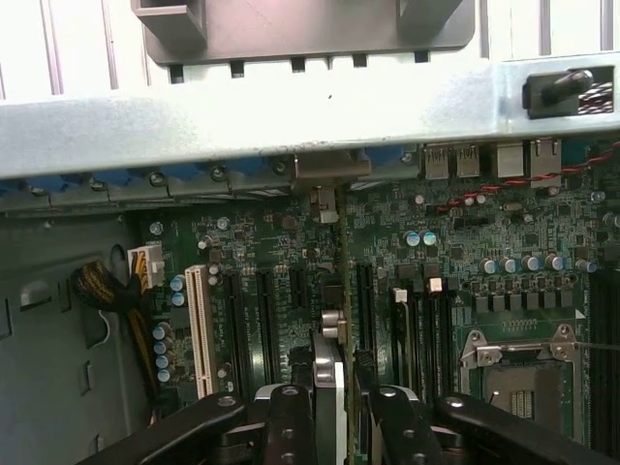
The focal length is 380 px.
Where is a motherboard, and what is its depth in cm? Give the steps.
Location: (475, 268)
Edge pixels: (152, 291), (590, 291)
Size in pixels = 590 - 152 = 438 px
Actual size ≈ 27.2 cm
Depth = focal length * actual size / size in pixels = 380 * 27.2 / 438 = 23.6 cm
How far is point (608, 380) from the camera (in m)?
0.24
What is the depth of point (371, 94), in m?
0.08
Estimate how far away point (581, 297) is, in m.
0.23
